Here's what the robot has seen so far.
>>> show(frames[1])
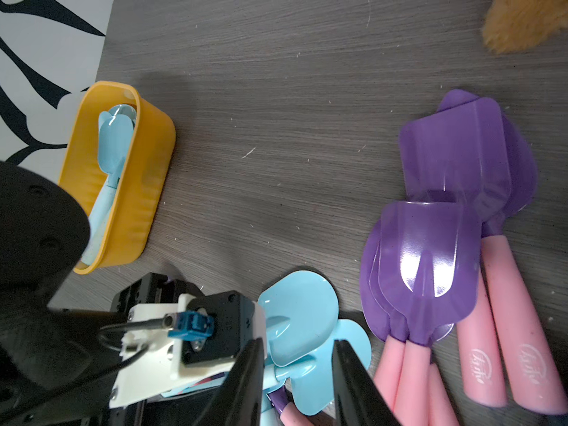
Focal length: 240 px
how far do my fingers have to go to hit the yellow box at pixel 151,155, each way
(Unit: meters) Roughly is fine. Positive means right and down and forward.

[-0.20, -0.01, 0.25]

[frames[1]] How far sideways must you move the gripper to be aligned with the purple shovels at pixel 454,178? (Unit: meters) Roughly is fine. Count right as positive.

0.12

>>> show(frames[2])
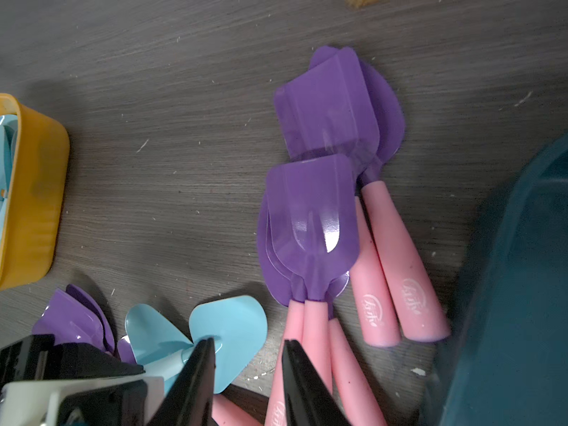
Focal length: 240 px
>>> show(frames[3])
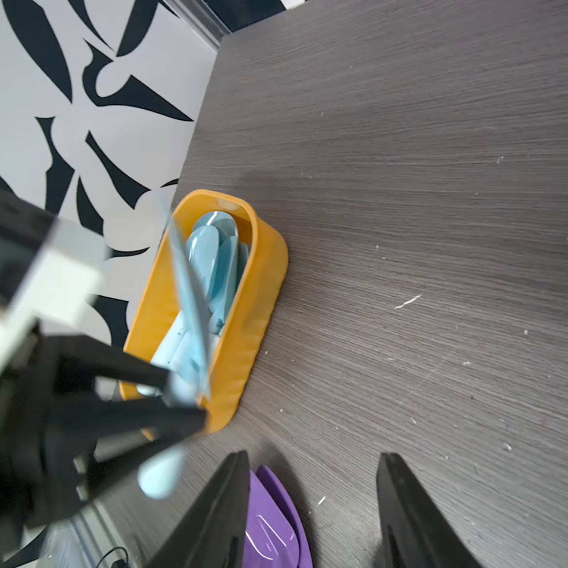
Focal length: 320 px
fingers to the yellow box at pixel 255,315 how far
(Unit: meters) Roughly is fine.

0.23

